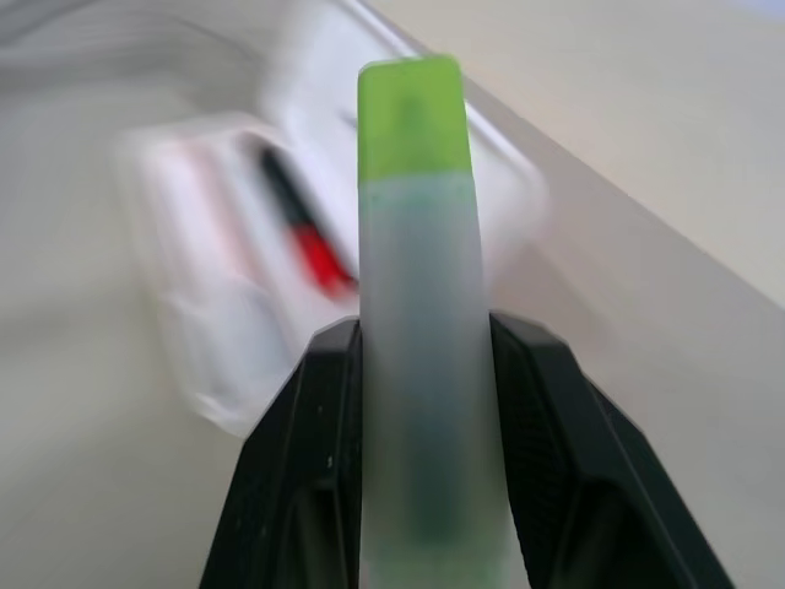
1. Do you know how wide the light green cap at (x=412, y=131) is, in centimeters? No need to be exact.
2 centimeters
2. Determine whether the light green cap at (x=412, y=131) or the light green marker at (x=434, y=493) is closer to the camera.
the light green marker
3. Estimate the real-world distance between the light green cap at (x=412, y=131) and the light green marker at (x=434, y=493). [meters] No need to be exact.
0.07 meters
